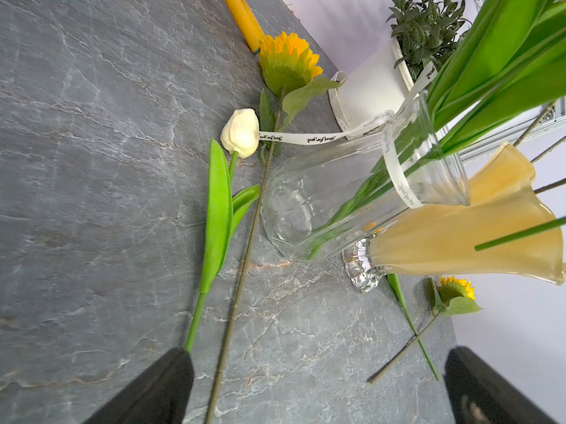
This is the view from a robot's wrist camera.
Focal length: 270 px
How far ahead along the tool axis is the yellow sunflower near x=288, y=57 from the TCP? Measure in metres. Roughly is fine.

0.30 m

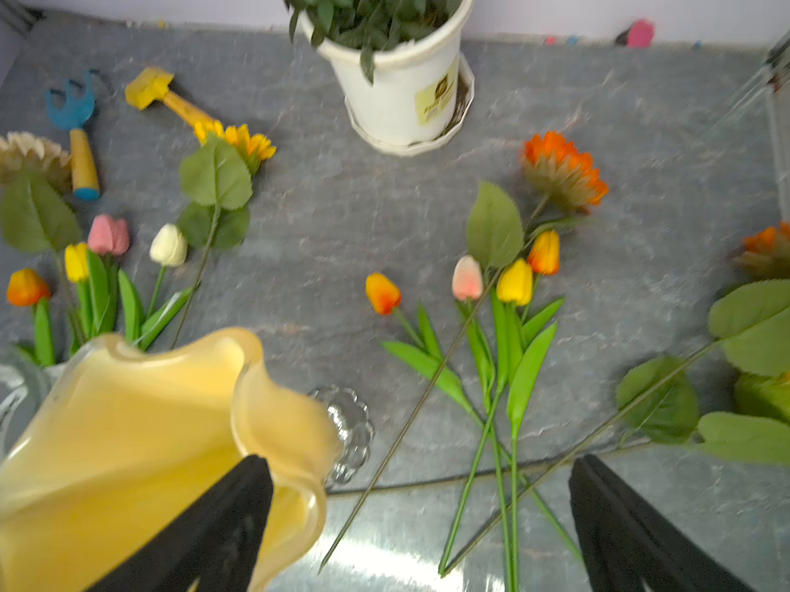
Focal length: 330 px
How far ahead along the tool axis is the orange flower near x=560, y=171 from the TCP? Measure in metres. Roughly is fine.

0.29 m

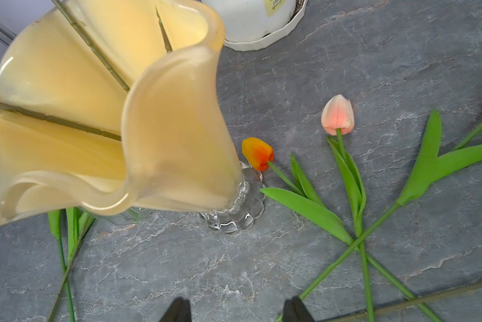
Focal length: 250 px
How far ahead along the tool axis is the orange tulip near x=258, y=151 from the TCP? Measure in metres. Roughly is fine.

0.22 m

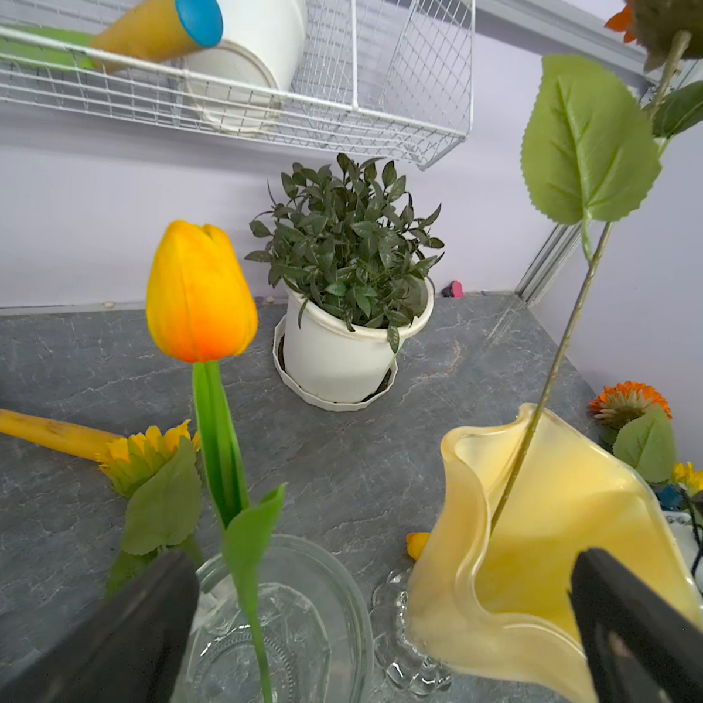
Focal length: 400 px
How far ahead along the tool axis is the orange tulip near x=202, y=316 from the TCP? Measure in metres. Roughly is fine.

0.06 m

